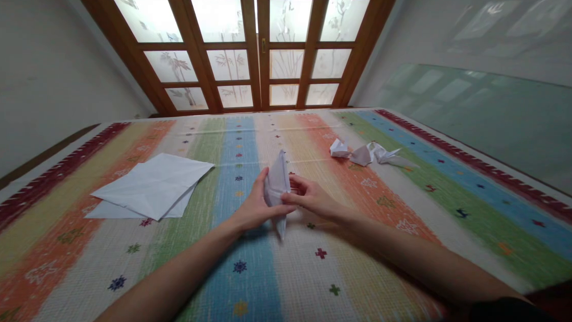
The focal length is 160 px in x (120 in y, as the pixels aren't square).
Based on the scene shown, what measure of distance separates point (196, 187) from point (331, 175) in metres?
0.369

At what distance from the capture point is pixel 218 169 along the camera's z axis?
1.483ft

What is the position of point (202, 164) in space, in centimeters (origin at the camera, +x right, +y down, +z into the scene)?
(-24.8, 1.3, 45.0)

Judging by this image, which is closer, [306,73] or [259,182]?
[259,182]

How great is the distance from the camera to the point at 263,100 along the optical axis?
2100 mm

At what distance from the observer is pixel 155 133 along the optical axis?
23.04 inches

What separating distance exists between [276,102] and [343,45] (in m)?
1.012

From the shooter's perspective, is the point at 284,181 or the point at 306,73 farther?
the point at 306,73

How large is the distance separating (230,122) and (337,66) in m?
1.872

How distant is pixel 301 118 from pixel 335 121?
0.496 ft

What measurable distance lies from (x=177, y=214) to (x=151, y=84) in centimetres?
222.1

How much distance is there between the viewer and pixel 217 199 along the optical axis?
0.373 metres

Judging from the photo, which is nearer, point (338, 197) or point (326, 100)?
point (338, 197)

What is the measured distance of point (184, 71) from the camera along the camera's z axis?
153.9 cm

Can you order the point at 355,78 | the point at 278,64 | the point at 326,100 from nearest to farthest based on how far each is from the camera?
the point at 278,64 < the point at 355,78 < the point at 326,100

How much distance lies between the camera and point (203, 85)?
1.720 meters

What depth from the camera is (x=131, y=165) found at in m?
0.444

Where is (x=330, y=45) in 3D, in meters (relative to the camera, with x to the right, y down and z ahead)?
(0.466, -1.594, 1.666)

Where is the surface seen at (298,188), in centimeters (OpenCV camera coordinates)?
(2.5, 7.3, 32.6)

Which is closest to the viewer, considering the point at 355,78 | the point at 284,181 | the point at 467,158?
the point at 284,181

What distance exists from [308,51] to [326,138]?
1.738m

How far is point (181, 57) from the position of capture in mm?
1439

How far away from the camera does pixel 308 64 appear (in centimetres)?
177.6
